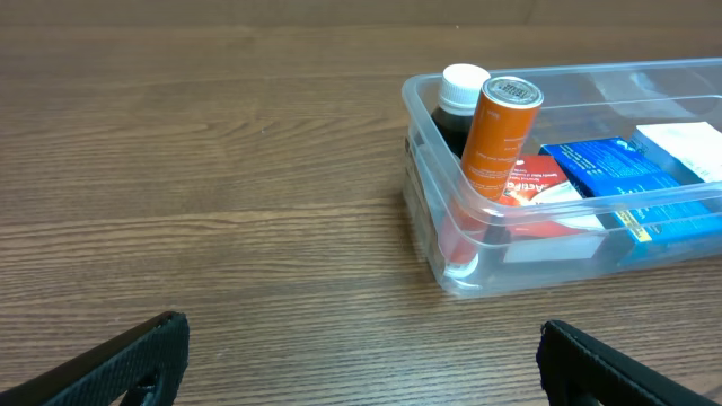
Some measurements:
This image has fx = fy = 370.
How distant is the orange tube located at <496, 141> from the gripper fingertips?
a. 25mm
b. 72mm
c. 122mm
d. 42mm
c
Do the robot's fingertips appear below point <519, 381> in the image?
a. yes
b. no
b
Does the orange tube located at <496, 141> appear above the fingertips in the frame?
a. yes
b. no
a
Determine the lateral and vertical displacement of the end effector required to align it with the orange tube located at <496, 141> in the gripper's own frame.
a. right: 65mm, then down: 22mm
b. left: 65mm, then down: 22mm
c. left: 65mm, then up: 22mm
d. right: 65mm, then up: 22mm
d
